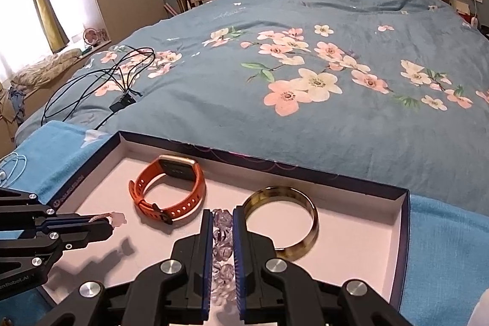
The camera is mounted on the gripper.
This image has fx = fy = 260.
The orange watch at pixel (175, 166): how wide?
6.6 centimeters
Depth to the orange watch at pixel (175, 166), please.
24.0 centimeters
